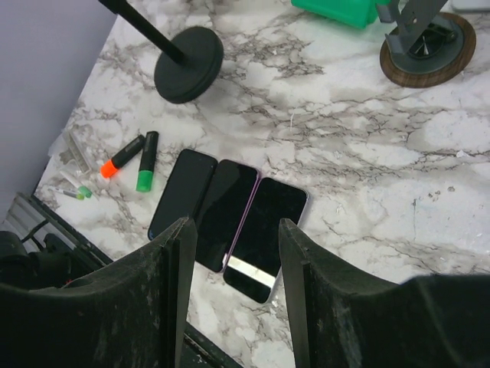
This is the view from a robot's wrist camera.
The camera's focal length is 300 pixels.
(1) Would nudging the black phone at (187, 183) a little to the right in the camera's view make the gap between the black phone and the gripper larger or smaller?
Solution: Smaller.
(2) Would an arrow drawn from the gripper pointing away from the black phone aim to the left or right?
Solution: Right.
